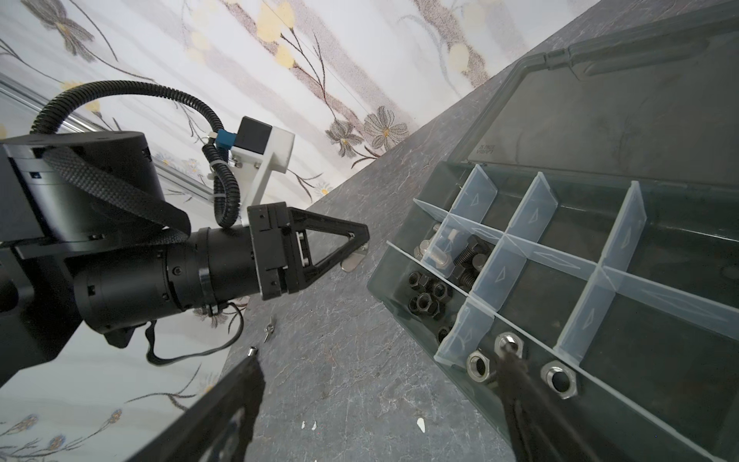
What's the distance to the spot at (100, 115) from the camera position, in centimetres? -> Maybe 67.6 centimetres.
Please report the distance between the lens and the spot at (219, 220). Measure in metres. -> That's 0.210 metres.
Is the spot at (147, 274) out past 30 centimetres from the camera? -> no
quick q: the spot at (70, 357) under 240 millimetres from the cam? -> no
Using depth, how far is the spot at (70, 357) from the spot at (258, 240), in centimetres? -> They're about 76.2 centimetres apart.
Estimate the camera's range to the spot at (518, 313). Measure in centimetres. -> About 24.9 centimetres from the camera.
